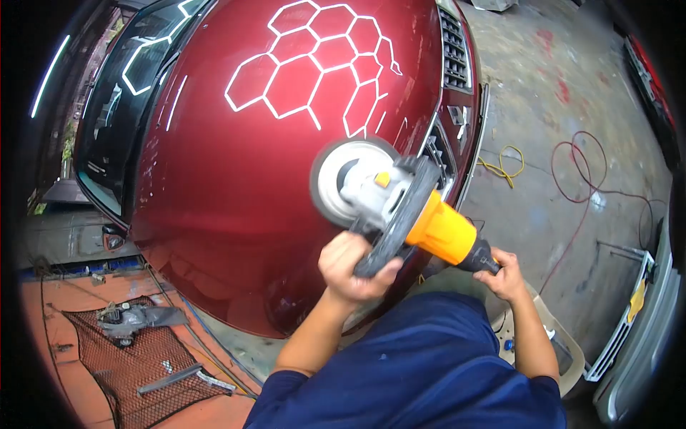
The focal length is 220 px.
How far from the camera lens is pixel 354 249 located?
261 mm

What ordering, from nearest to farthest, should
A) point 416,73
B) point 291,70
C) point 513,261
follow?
1. point 513,261
2. point 416,73
3. point 291,70

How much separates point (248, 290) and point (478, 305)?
78.3 cm

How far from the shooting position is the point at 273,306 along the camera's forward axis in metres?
0.76

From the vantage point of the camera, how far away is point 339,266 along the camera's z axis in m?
0.26

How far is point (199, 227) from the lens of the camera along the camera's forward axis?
0.94m

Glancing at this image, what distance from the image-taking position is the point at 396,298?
582 mm

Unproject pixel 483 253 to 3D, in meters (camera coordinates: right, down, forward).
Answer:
(0.229, 0.060, 0.329)

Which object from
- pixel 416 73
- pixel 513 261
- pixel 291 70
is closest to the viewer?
pixel 513 261

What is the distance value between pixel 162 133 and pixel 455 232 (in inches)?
74.96

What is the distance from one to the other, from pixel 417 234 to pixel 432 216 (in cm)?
3.3

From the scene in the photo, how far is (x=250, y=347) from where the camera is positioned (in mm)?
1263

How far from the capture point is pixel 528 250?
1.03 m

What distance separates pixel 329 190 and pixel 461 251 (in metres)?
0.24

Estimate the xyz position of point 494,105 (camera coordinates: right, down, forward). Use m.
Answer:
(0.992, -0.785, 1.137)

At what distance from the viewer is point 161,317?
1.07 metres

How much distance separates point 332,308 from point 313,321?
0.04 m

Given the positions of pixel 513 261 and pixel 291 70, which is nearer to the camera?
pixel 513 261

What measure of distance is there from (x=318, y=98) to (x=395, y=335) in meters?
0.83

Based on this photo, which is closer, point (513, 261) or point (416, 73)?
point (513, 261)

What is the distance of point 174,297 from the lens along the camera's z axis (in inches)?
56.84

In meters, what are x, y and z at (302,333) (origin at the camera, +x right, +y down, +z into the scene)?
(-0.083, 0.198, 0.336)
